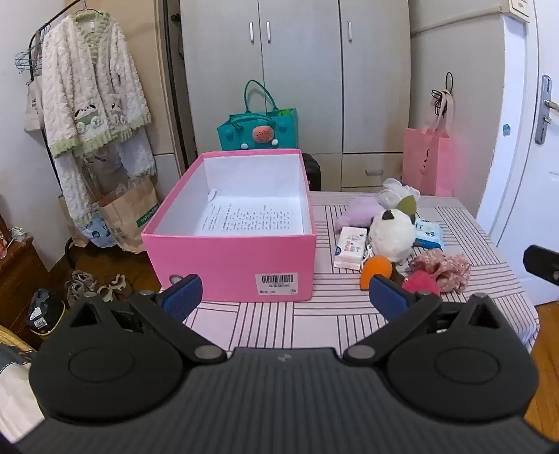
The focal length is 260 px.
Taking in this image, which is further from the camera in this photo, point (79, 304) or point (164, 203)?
point (164, 203)

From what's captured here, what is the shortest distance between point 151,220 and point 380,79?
115.3 centimetres

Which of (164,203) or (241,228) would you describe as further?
(241,228)

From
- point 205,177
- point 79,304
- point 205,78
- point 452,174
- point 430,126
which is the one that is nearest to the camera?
point 79,304

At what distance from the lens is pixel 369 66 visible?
1002 millimetres

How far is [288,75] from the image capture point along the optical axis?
102.7cm

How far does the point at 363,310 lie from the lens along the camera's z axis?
31.1cm

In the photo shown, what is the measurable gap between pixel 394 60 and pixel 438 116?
0.396 m

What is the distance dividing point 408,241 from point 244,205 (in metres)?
0.328

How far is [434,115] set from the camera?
0.834 metres

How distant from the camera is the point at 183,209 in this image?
419mm

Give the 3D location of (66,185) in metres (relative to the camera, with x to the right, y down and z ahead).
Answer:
(-0.896, -0.126, 0.801)

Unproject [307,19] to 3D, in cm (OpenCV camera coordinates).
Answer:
(10.6, -84.2, 88.6)

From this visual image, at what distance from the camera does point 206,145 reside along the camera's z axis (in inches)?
46.55

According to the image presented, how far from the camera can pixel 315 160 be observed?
1.123 metres

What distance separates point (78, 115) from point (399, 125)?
1453mm

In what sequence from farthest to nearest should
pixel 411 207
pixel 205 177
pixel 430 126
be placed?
pixel 430 126
pixel 205 177
pixel 411 207

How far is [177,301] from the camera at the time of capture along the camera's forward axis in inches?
4.17

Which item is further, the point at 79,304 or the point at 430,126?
the point at 430,126

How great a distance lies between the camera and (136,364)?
48 millimetres

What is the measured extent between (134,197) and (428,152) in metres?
1.330

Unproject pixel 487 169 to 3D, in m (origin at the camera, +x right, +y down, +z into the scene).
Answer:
(0.610, -0.137, 0.593)

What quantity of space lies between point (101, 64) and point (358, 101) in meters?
1.194
